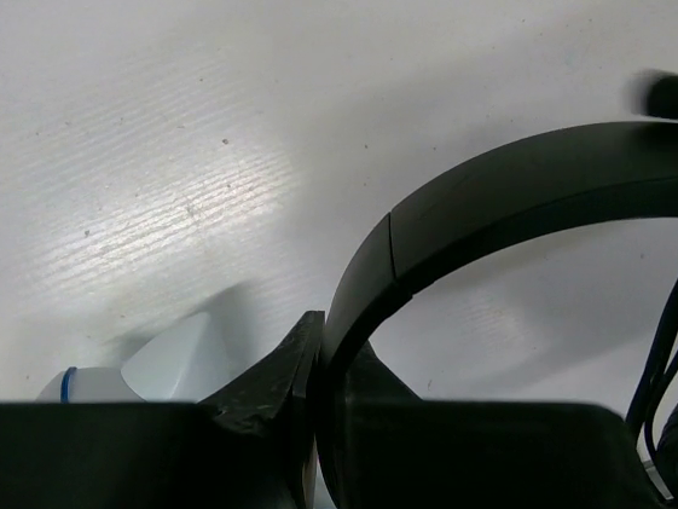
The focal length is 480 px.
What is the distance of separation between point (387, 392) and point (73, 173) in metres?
0.229

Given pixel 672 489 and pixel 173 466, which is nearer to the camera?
pixel 173 466

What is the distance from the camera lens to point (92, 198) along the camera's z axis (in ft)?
0.819

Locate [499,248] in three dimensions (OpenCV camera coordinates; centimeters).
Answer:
(2.5, -0.1, 7.4)

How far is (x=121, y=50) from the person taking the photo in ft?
0.781

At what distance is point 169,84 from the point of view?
242 millimetres

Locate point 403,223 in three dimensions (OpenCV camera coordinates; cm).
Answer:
(1.2, -0.6, 9.1)

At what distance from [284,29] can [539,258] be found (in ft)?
0.606

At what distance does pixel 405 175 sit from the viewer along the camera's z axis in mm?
257

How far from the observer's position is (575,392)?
0.940 ft

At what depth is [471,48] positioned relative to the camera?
0.812 feet

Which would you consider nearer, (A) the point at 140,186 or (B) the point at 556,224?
(B) the point at 556,224

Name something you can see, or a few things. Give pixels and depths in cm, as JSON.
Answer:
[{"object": "table", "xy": [146, 123], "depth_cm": 24.5}]

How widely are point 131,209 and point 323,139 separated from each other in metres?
0.107

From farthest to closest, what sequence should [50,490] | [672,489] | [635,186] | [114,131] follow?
1. [114,131]
2. [672,489]
3. [635,186]
4. [50,490]

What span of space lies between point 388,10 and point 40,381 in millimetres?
274

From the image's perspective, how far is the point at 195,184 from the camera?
25.2cm

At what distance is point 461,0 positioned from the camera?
0.243 metres
